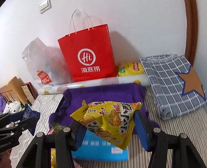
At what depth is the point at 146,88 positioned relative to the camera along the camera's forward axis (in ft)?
1.290

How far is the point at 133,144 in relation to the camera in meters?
0.221

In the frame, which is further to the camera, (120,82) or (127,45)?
(127,45)

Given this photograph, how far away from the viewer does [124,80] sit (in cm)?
40.1

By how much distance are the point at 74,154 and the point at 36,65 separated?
0.446m

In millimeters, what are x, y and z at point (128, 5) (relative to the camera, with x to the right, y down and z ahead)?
(109, -376, 328)

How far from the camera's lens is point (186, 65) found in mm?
323

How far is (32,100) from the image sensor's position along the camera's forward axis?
761 millimetres

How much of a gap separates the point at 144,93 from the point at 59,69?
16.99 inches

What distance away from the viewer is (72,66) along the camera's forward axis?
1.488ft

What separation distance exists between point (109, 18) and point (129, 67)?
0.275 meters

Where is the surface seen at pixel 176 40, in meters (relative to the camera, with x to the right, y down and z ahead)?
(0.410, -0.259, 0.379)

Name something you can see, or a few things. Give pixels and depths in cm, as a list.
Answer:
- folded plaid cloth (172, 84): 31.4 cm
- yellow snack bag (110, 121): 9.1 cm
- blue tissue pack (100, 149): 18.0 cm

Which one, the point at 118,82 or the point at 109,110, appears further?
the point at 118,82

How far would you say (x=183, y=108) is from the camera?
0.232 metres

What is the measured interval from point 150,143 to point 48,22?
25.33 inches

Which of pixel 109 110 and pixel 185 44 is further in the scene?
pixel 185 44

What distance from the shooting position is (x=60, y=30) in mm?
437
